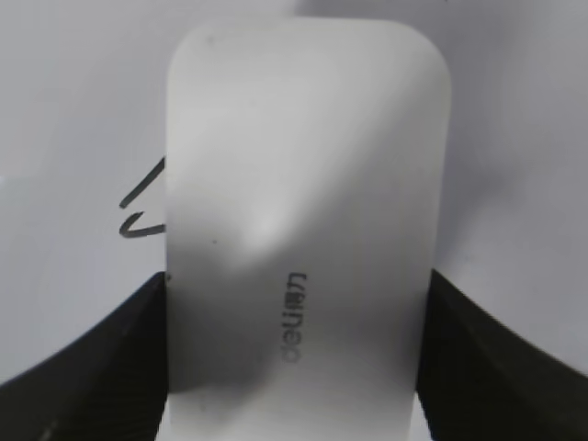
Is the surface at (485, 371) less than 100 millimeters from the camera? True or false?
true
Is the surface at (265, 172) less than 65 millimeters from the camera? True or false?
false
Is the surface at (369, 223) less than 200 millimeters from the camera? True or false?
true
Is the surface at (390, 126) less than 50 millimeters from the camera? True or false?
false
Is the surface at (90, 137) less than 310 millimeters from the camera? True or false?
true
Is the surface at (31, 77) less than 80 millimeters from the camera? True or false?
false
